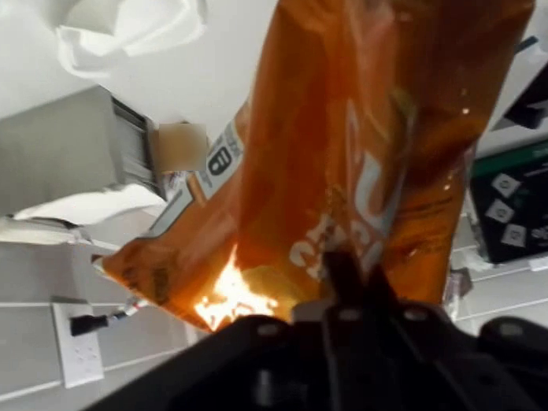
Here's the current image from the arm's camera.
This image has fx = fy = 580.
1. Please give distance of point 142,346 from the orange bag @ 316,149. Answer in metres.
0.965 m
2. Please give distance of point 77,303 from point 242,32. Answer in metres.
0.475 m
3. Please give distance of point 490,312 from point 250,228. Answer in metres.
1.732 m
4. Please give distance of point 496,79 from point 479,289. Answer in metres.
1.745 m
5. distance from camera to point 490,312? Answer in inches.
68.8 in
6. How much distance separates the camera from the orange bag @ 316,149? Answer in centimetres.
16.0 cm
